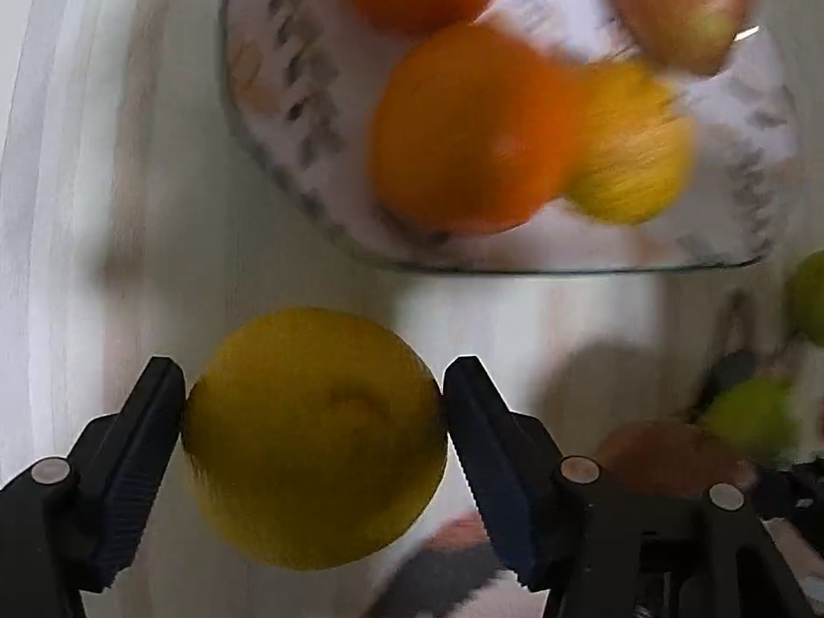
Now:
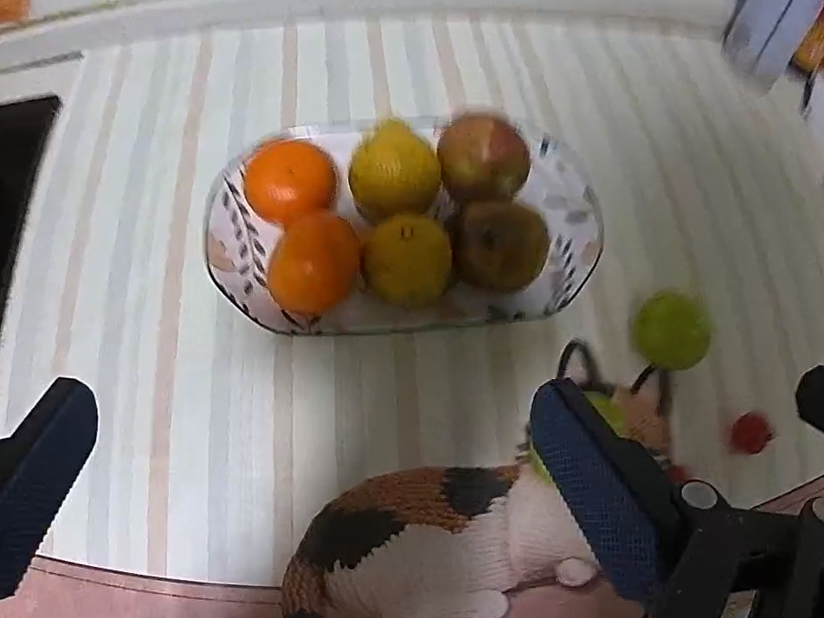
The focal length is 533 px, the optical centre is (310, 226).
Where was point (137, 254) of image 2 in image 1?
[63, 62]
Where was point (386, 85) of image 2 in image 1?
out of view
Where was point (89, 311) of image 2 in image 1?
out of view
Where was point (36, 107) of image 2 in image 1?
out of view
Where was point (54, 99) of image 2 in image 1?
out of view
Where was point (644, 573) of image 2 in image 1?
on the gripper
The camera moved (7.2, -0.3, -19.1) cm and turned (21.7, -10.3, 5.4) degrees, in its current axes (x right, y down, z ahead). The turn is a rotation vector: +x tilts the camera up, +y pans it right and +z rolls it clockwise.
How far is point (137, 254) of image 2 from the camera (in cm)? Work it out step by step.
Match in image 1: (63, 62)
Lens distortion: too large to triangulate
Depth by eye ~ 39.5 cm
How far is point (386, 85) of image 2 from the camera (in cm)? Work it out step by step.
Match in image 1: out of view, so can't triangulate
Depth by eye ~ 45.3 cm
